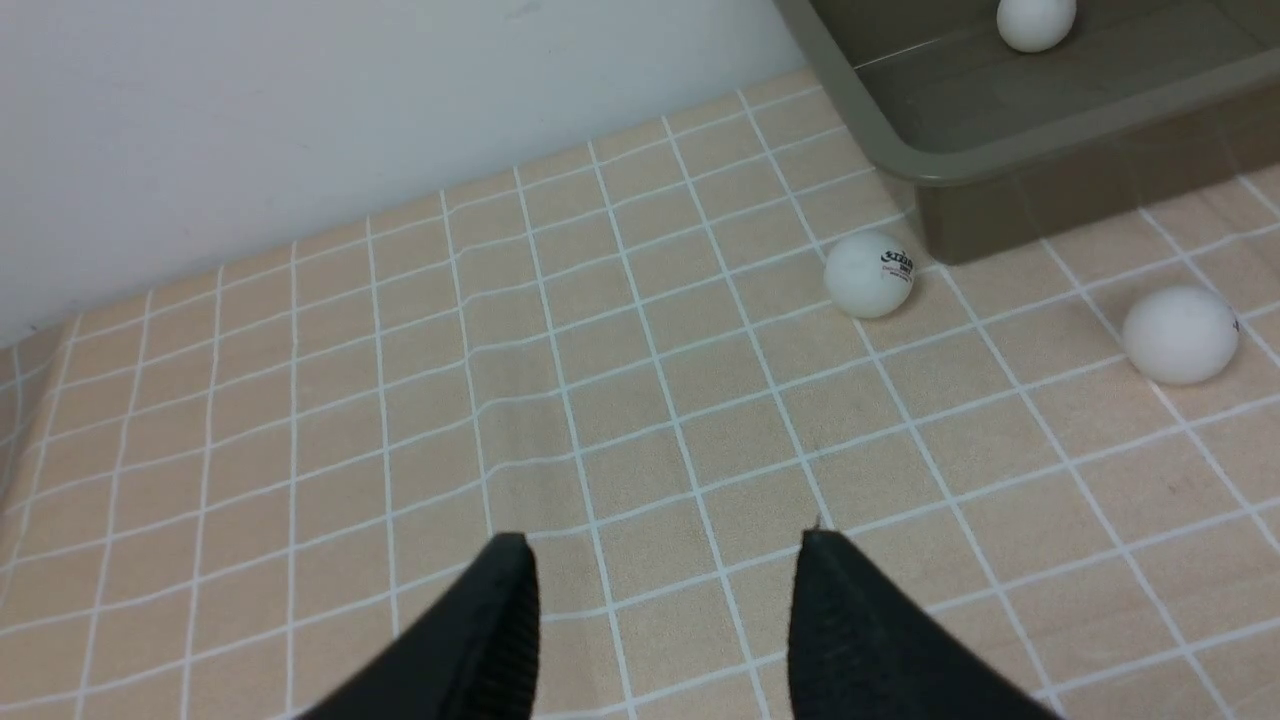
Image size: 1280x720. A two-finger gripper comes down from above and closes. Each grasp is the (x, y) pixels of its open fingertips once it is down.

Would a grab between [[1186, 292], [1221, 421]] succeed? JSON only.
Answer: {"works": true}

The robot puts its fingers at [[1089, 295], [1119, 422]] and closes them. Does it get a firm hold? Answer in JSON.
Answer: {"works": false, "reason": "slips"}

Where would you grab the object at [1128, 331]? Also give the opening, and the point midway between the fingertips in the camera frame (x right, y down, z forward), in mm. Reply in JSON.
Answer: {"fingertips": [[1112, 315], [1229, 399]], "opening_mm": 56, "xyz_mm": [211, -6, 365]}

